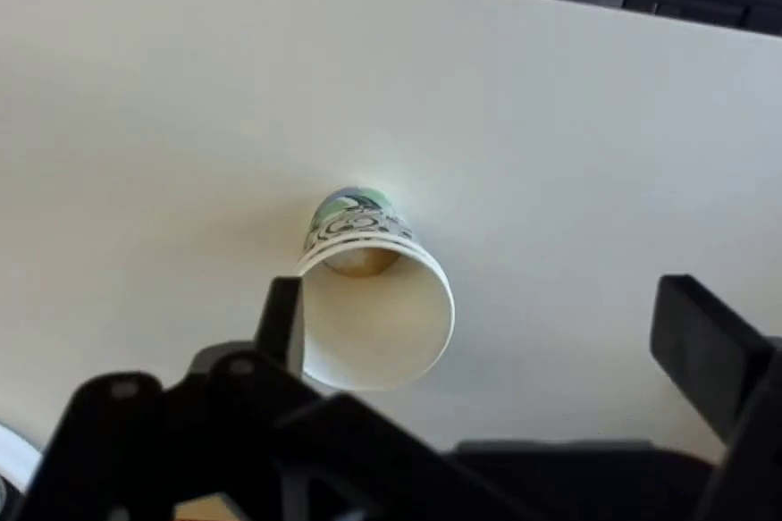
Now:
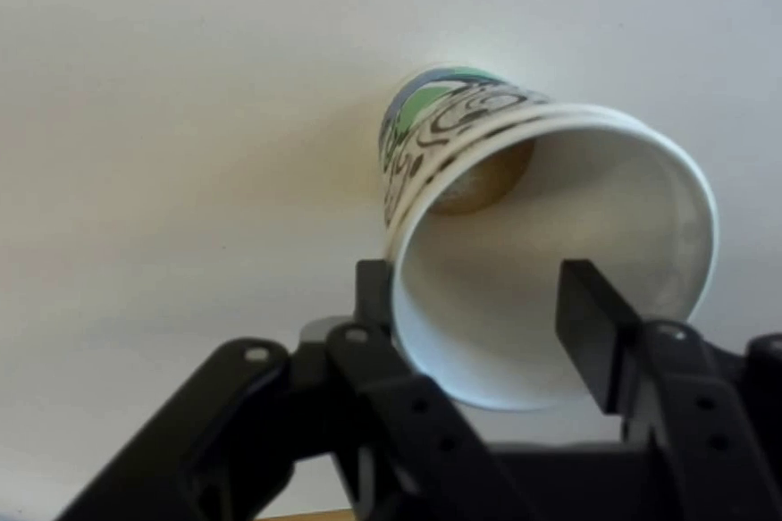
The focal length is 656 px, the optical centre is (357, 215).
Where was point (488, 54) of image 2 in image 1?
[390, 180]
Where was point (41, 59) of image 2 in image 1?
[117, 139]
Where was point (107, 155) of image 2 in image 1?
[144, 201]
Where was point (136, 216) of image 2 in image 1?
[153, 241]
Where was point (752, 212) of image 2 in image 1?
[555, 306]
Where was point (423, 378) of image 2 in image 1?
on the gripper
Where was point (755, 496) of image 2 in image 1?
on the gripper
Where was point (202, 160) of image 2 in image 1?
[202, 214]
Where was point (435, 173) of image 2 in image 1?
[313, 255]
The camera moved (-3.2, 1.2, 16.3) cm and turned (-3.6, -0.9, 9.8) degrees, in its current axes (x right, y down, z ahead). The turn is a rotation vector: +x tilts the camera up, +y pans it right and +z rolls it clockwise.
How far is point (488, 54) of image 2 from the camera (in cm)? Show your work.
Match in image 1: (390, 180)
Lens distortion: small
With the camera's turn undone = (390, 180) rotated by (3.6, 0.9, -9.8) degrees = (390, 133)
Shift in x = 390 − 488 = -98 px
Pixels from centre = 390 − 357 = 33 px
Depth = (focal length × move right − pixels from centre × move ahead) ÷ shift = (656 × (-3.2) − 33 × 16.3) ÷ (-98) = (-2099.2 − 537.9) ÷ (-98) = -2637.1 ÷ (-98) = 26.9 cm
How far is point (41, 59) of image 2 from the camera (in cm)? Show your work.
Match in image 1: (117, 139)
Lens distortion: small
With the camera's turn undone = (117, 139) rotated by (3.6, 0.9, -9.8) degrees = (114, 139)
Shift in y = 139 − 59 = 80 px
Pixels from centre = 139 − 215 = -76 px
Depth = (focal length × move down − pixels from centre × move ahead) ÷ shift = (656 × 1.2 − (-76) × 16.3) ÷ 80 = (787.2 − (-1238.8)) ÷ 80 = 2026 ÷ 80 = 25.3 cm
